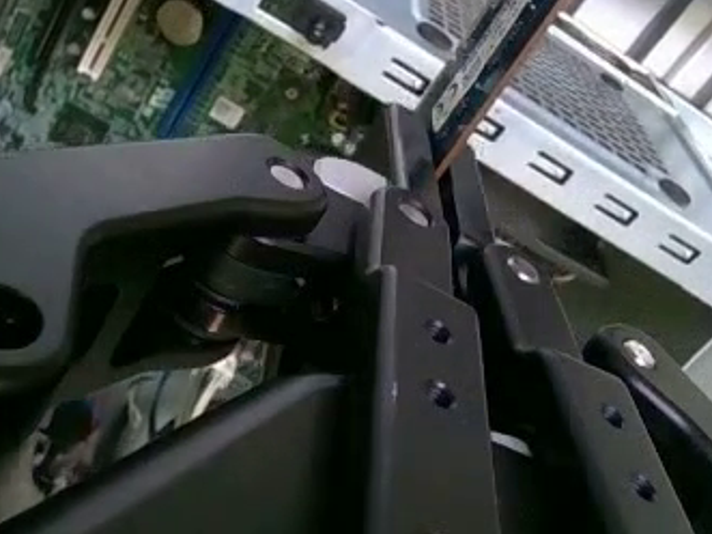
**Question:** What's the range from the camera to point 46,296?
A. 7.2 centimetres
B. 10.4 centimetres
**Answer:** A

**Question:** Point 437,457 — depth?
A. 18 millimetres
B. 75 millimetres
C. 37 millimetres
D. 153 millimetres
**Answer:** B

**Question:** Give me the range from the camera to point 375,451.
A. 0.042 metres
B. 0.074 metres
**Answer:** B

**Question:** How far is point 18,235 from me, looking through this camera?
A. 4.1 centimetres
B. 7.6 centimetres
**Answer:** B

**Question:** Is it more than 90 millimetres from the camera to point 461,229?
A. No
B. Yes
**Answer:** B

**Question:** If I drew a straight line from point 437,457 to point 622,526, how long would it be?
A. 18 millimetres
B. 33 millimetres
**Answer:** A

